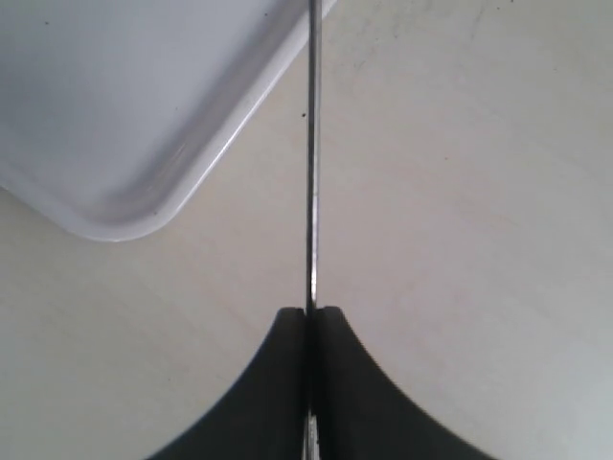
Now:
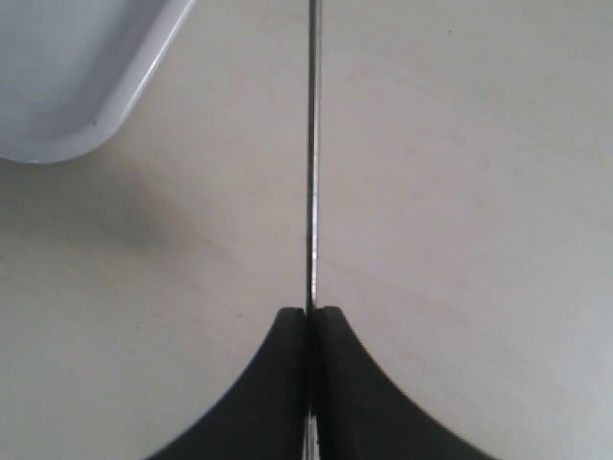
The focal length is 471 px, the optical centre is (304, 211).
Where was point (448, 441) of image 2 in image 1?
on the gripper
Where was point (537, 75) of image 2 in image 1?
[513, 198]
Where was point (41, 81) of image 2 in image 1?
[113, 173]
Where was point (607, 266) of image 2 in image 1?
[562, 360]
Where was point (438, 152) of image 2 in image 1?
[429, 254]
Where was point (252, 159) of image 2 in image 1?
[277, 247]
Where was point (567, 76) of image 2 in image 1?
[538, 201]
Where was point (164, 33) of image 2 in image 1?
[217, 144]
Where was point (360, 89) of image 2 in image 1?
[369, 198]
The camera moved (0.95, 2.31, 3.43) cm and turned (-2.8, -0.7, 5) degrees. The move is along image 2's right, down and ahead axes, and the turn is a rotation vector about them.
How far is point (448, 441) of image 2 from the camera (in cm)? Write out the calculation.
Same point in image 1: it moves with the camera, so can't triangulate
Depth ≈ 6.3 cm
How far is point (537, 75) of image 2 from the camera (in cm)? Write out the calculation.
Same point in image 1: (513, 198)
Lens distortion: small
Corrected for the turn = (513, 198) rotated by (2.8, 0.7, -5) degrees = (518, 156)
Parallax in y = 156 − 75 = 81 px
Pixels from centre = 156 − 211 = -55 px
Depth = (focal length × move down − pixels from centre × move ahead) ÷ parallax = (471 × 2.31 − (-55) × 3.43) ÷ 81 = (1088.01 − (-188.65)) ÷ 81 = 1276.66 ÷ 81 = 15.8 cm
